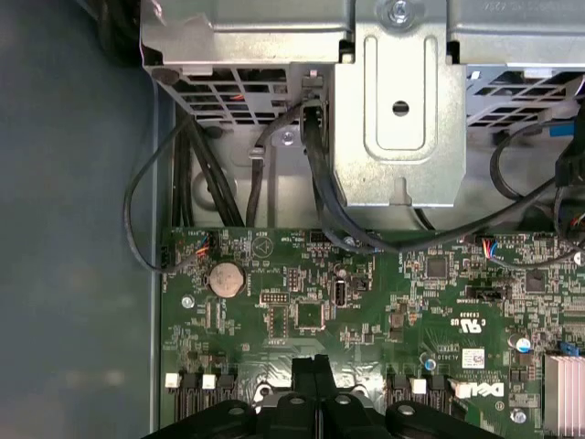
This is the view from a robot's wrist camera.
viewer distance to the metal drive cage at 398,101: 132mm
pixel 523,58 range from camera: 134mm
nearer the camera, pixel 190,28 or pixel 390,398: pixel 190,28
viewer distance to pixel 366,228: 225mm
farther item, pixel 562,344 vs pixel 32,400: pixel 562,344
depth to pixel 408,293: 212mm
